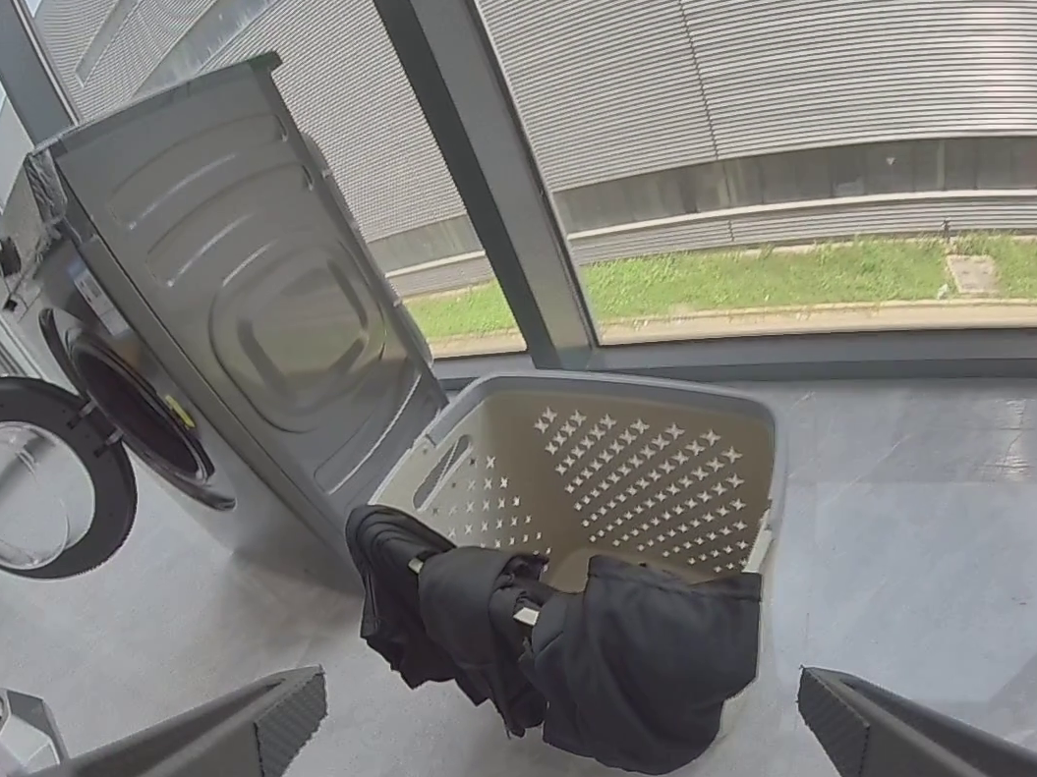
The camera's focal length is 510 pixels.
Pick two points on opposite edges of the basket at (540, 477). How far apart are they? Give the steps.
True size ≈ 40.0 cm
Edge pixels: (398, 466), (771, 497)
Size in the image = √((771 − 398)² + (497 − 466)²) = 374 px
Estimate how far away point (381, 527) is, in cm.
46.4
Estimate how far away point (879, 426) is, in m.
0.77
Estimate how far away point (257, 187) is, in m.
0.61
